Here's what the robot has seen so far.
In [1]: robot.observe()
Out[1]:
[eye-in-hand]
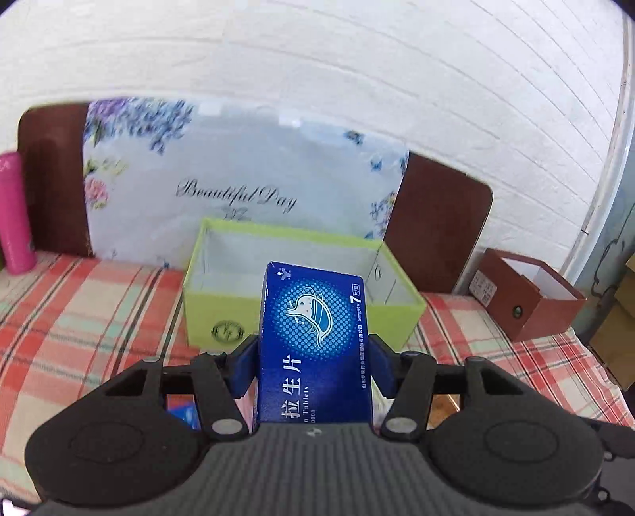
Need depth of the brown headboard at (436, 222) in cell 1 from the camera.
48.7 centimeters from the camera.
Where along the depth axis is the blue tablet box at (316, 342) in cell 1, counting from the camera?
13.0 centimeters, roughly.
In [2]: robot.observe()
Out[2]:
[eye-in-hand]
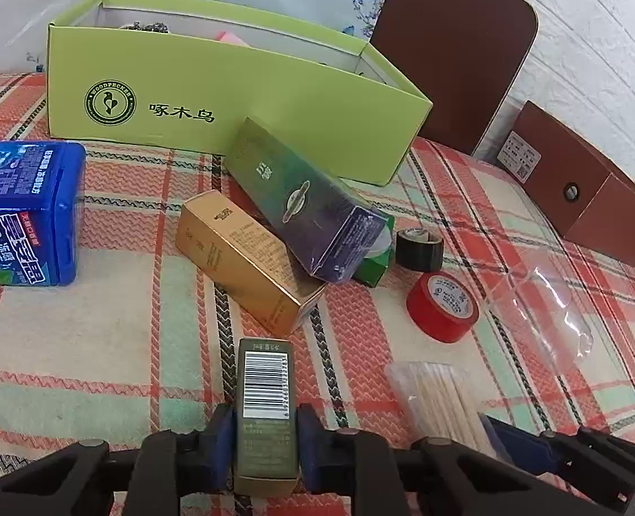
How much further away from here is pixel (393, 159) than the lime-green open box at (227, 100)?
About 6.7 centimeters further away.
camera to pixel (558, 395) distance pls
Maybe 26.5 centimeters.
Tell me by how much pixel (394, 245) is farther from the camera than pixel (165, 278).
About 10.2 centimeters.
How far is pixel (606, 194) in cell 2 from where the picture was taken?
Around 42.5 centimeters.
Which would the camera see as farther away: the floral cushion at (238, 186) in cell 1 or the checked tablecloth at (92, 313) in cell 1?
The floral cushion is the farther one.
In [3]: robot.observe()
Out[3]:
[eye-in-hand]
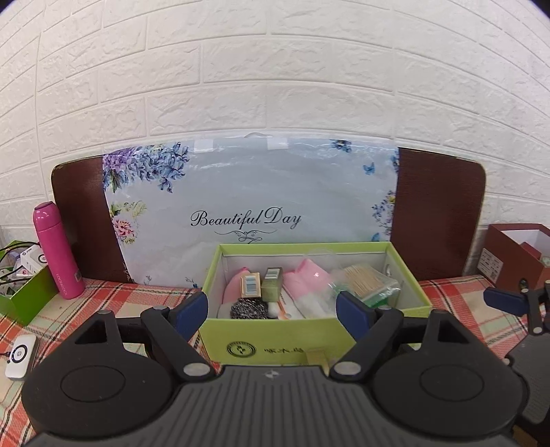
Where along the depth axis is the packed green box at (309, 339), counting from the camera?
I'd say 27.1 centimeters.
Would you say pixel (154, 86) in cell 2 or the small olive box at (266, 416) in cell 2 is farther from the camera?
Pixel (154, 86) in cell 2 is further.
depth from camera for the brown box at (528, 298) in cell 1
It's 43.9 centimeters away.
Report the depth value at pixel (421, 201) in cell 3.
Close to 37.8 centimeters.
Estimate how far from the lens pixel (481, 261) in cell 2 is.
I'd say 34.8 centimeters.
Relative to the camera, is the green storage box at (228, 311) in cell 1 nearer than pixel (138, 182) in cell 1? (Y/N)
Y
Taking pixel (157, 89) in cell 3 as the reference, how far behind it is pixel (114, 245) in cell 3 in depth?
It's 9.2 centimeters deeper.
